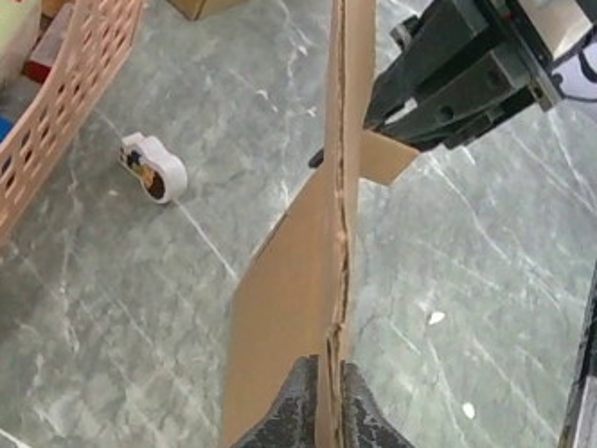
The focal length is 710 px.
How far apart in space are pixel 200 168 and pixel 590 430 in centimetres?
33.9

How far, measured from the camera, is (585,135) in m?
0.73

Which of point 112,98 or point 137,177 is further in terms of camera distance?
point 112,98

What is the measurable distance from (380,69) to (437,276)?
213mm

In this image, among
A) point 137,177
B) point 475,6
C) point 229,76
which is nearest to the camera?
point 475,6

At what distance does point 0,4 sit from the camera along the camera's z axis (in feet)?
1.40

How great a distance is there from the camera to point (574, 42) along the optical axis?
0.33 metres

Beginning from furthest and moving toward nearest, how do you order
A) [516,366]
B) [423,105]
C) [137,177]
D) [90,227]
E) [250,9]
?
[250,9] → [516,366] → [137,177] → [90,227] → [423,105]

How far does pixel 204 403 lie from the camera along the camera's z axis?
39.5cm

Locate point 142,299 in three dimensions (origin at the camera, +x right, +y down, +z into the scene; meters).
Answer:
(-0.092, 0.045, 0.420)

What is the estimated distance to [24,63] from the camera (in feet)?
1.54

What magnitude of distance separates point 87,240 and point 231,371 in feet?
0.39

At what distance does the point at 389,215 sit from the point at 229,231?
0.14m

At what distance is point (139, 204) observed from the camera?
18.10 inches

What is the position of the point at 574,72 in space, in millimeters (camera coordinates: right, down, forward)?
(303, -165, 772)

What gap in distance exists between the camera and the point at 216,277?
1.474 feet

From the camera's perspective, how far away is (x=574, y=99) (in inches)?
30.07

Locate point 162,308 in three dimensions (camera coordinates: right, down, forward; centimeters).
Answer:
(-8.0, 5.1, 42.1)

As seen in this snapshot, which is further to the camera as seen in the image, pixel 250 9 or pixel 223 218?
pixel 250 9

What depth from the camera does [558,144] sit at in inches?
27.47

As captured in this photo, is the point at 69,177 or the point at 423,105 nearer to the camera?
the point at 423,105

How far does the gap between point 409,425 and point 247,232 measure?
166 millimetres

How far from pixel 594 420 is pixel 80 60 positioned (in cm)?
42.5
